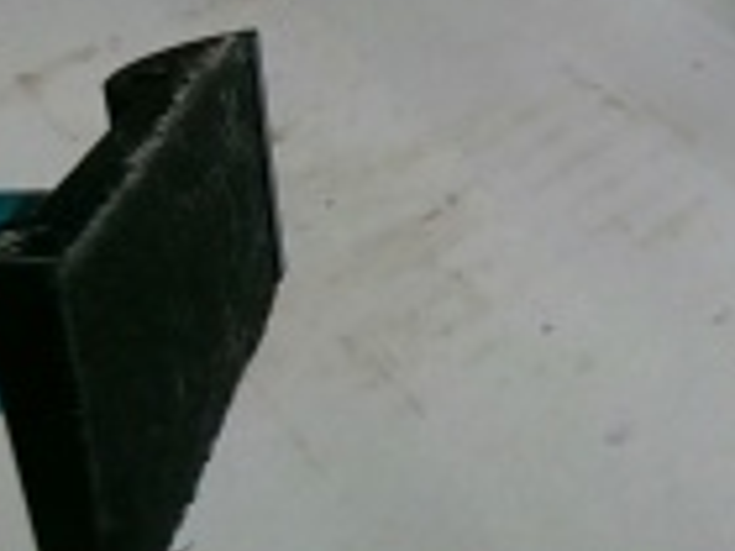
Camera-to-point <669, 228> range? (in millimetres) Use a full sentence.

The estimated depth of point <669, 228> from the camera is 261 mm.

From where this photo was taken, how far away is point <60, 448>? (in millimetres) Use a full sentence.

From the look of it, point <60, 448> is 80 mm from the camera.

please estimate depth for point <338, 91>
(in millimetres) Tell me briefly.

The picture puts point <338, 91> at a depth of 318 mm.

Distance from camera to point <622, 65>: does it exceed 100 mm? Return a boolean.

True

In terms of distance from the camera, does point <653, 112> exceed point <249, 181>? Return a boolean.

True

